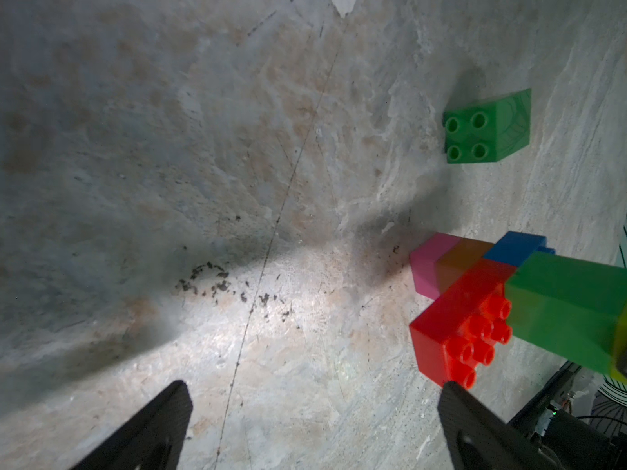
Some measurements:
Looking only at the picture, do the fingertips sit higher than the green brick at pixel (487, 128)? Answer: No.
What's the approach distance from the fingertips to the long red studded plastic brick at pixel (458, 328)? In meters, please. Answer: Still 0.026 meters.
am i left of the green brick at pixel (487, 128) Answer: Yes.
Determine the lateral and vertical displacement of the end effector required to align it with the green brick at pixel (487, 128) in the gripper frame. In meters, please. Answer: Move 0.101 meters right and 0.073 meters up.
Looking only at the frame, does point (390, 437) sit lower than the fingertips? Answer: Yes.
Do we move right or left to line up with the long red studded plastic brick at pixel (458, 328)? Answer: Pretty sure it's right.
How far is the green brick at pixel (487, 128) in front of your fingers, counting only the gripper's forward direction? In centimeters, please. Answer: Around 10.2 centimeters to go.
